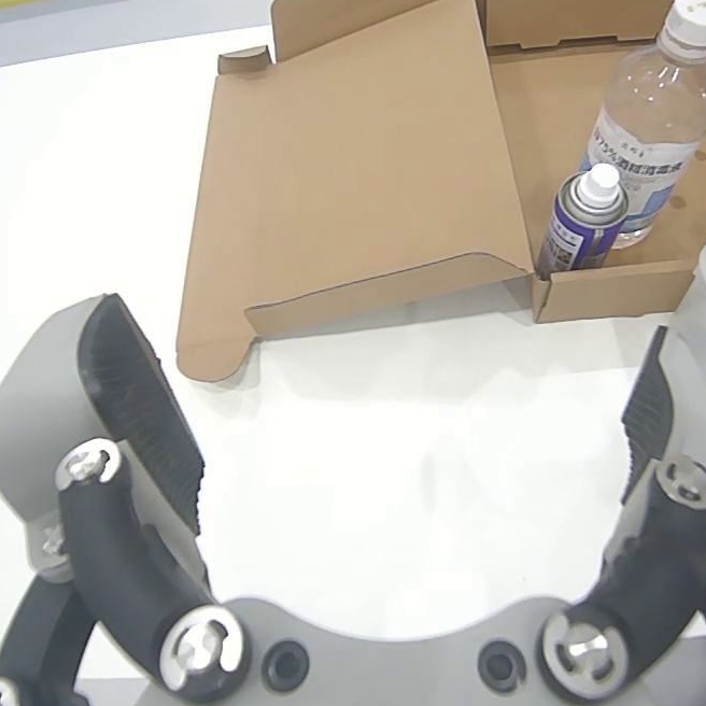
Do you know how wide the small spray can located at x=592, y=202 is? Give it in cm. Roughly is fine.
4
